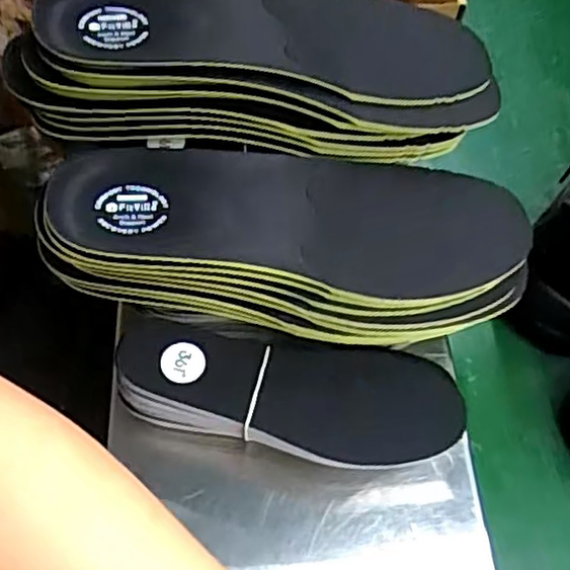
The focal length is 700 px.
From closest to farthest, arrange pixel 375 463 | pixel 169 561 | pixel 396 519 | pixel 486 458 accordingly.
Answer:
pixel 169 561 → pixel 375 463 → pixel 396 519 → pixel 486 458

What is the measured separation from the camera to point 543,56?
733mm

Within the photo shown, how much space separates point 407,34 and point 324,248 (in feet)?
0.718

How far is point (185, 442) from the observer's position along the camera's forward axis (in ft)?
1.537

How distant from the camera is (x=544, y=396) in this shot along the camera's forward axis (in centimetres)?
52.2

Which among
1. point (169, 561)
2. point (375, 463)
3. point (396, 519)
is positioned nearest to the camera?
point (169, 561)

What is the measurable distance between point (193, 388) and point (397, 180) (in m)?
0.183

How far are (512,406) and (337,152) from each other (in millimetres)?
220

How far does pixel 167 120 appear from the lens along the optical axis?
0.454 m

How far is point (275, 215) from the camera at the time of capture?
1.325 feet

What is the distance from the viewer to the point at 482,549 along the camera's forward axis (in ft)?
1.456

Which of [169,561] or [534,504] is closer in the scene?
[169,561]

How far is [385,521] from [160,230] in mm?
228

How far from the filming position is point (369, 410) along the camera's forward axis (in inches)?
16.31

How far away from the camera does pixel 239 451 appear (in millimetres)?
470

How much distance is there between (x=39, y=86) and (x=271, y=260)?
0.180 metres

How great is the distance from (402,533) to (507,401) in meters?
0.134

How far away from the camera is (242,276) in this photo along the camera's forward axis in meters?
0.399

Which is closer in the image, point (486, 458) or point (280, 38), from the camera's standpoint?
point (280, 38)

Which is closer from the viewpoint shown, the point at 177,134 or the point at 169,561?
the point at 169,561

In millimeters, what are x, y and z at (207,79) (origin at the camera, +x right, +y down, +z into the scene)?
(-47, -122, 414)

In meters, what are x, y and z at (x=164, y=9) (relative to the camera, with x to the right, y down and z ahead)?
(-0.074, -0.169, 0.423)

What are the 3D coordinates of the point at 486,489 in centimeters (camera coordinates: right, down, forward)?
(13.6, 13.9, 48.9)
